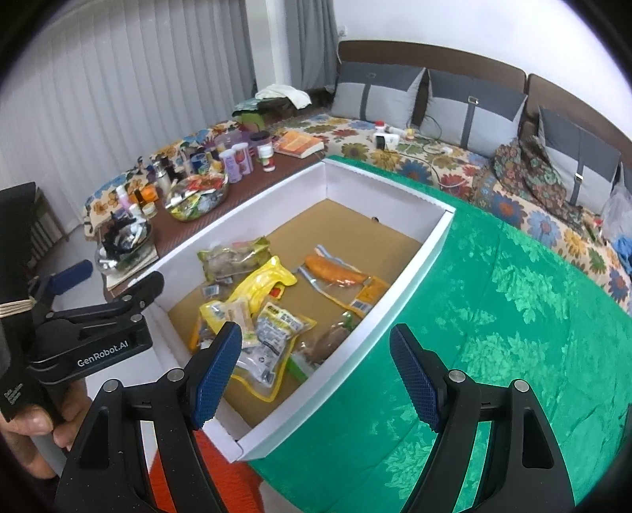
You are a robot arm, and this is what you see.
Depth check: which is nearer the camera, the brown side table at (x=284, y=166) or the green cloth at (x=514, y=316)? The green cloth.
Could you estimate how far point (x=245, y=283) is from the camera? 14.3 inches.
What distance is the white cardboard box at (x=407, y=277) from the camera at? 11.3 inches.
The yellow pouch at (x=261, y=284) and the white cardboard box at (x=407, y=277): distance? 8.3 inches.
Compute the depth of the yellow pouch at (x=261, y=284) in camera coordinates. 14.2 inches.
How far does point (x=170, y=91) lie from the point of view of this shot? 71.7 inches.
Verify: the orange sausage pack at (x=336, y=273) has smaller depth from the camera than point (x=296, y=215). Yep.
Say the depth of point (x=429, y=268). 16.5 inches.
